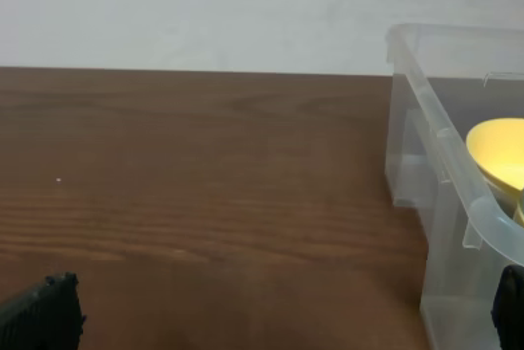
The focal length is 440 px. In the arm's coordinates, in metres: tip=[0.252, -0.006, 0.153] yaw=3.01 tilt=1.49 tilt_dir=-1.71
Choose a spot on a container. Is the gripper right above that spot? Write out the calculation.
Container: at (477, 75)
Going straight down, the gripper lands: below the image
Gap right in the image ~ 0.185 m
Gap up in the image ~ 0.306 m
Image right, in the arm's axes = (cos(yaw), sin(yaw)) = (cos(3.01), sin(3.01)) = (-0.991, 0.131)
Image up, in the arm's axes = (-sin(yaw), cos(yaw)) = (-0.131, -0.991)
Move = gap right * image right + gap up * image up = 0.185 * (-0.991, 0.131) + 0.306 * (-0.131, -0.991) = (-0.223, -0.279) m
Goal = tip + move = (0.252, -0.006) + (-0.223, -0.279) = (0.029, -0.285) m
Distance to move = sqrt((-0.223)**2 + (-0.279)**2) = 0.357 m
Lined up (within 0.02 m)? 0.357 >= 0.02, so no
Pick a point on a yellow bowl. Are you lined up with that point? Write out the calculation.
Yellow bowl: at (504, 138)
Going straight down, the gripper lands: below the image
Gap right in the image ~ 0.197 m
Gap up in the image ~ 0.250 m
Image right, in the arm's axes = (cos(yaw), sin(yaw)) = (cos(3.01), sin(3.01)) = (-0.991, 0.131)
Image up, in the arm's axes = (-sin(yaw), cos(yaw)) = (-0.131, -0.991)
Move = gap right * image right + gap up * image up = 0.197 * (-0.991, 0.131) + 0.250 * (-0.131, -0.991) = (-0.228, -0.222) m
Goal = tip + move = (0.252, -0.006) + (-0.228, -0.222) = (0.024, -0.228) m
Distance to move = sqrt((-0.228)**2 + (-0.222)**2) = 0.318 m
Lined up (within 0.02 m)? 0.318 >= 0.02, so no
